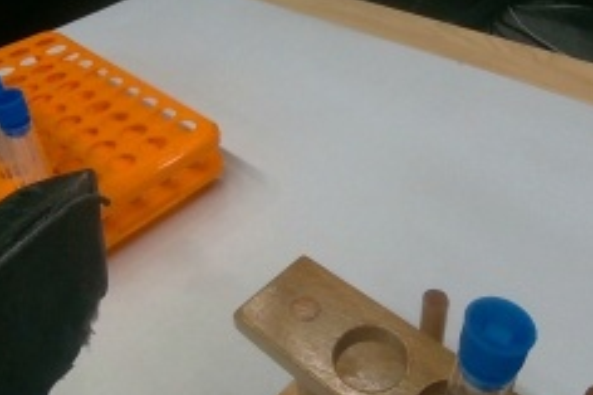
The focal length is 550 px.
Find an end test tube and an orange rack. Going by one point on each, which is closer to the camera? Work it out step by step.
End test tube: pixel (496, 340), depth ≈ 12.8 cm
Orange rack: pixel (116, 129), depth ≈ 34.8 cm
Compare the depths: 12.8 < 34.8
Closer to the camera: end test tube
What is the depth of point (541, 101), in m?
0.413
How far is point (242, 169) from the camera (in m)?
0.381
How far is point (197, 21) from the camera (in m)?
0.582
